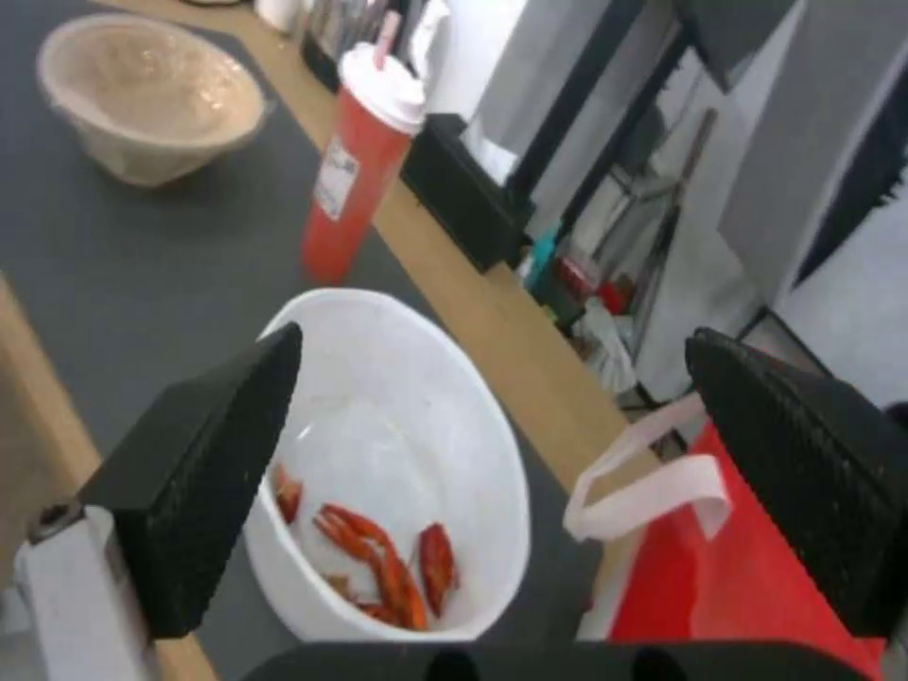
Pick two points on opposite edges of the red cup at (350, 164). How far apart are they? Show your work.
True size ≈ 7.5 cm
Edges: (322, 158), (396, 174)
Size in the image = √((396 - 322)² + (174 - 158)²) = 76 px
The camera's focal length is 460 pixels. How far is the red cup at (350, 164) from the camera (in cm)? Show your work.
Distance = focal length · true size / size in the image = 460 · 7.5 / 76 = 45.4 cm
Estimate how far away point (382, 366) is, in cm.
44.5
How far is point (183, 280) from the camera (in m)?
0.424
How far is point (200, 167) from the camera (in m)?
0.519
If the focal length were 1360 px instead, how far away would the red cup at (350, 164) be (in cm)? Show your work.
Distance = focal length · true size / size in the image = 1360 · 7.5 / 76 = 134.2 cm
